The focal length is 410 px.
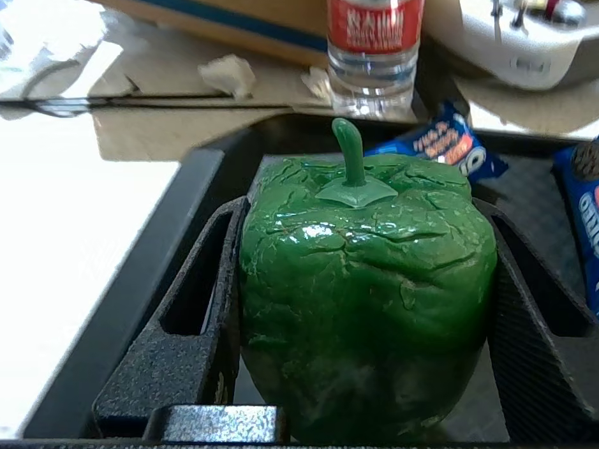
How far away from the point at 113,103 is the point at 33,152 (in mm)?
79

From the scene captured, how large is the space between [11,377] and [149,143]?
189 mm

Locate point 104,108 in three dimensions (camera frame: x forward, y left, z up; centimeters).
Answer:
(37.4, 17.2, 10.3)

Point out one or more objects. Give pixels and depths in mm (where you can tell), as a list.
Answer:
- green pepper (362, 274)
- black tray (152, 259): 224 mm

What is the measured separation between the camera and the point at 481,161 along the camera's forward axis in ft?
0.808

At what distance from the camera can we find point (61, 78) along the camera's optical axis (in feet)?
1.352

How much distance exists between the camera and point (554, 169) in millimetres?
277

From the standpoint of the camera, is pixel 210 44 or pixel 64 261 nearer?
pixel 64 261

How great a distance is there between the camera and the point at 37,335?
0.776 ft

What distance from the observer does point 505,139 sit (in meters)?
0.291

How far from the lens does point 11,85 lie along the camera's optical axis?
1.348ft

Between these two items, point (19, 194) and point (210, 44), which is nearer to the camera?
point (19, 194)

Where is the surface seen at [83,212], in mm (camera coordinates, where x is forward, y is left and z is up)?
(296, 150, 8)

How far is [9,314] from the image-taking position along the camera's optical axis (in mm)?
247

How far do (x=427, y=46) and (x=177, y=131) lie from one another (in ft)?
0.801

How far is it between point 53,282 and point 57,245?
0.098ft

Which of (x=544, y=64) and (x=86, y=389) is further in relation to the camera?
(x=544, y=64)

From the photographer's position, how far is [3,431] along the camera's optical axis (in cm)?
20.2
